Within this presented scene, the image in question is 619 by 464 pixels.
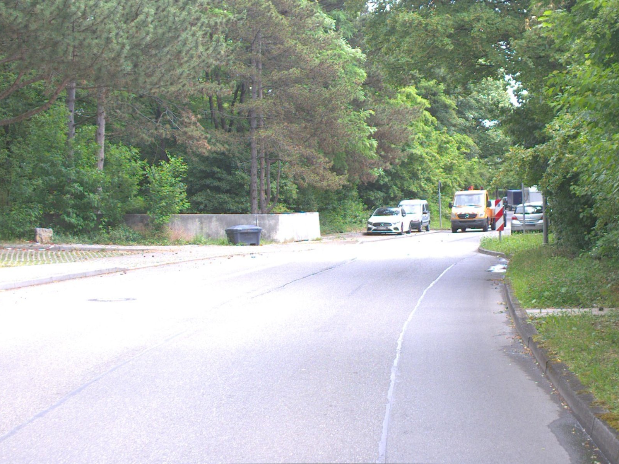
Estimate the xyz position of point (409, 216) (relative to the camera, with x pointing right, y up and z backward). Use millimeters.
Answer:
(5089, 794, -67344)

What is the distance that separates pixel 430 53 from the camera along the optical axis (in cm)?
2399

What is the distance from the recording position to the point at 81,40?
116 ft

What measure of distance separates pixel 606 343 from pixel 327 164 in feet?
136

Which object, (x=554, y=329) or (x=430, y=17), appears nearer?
(x=554, y=329)

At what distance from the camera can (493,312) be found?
18177 mm

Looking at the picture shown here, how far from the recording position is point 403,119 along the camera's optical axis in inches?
2643

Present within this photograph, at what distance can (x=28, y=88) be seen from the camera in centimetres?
4193

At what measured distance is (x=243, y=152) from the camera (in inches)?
2331

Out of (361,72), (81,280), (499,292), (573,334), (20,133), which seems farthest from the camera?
(361,72)

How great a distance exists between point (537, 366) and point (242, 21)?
37960 mm

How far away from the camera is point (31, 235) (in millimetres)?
41676

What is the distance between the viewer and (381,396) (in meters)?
10.3

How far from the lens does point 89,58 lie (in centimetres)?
3745

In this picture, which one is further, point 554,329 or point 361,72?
point 361,72

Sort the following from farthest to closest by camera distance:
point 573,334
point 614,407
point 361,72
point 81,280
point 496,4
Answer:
point 361,72 > point 496,4 > point 81,280 > point 573,334 > point 614,407

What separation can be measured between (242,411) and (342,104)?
4448 centimetres

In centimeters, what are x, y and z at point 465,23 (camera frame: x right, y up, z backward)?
(281, 373, -2379)

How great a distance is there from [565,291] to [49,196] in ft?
93.4

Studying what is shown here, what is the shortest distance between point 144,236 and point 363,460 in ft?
120

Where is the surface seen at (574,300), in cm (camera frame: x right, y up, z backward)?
(336, -86, -1679)

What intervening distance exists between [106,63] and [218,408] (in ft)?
91.3

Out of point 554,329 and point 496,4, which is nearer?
point 554,329
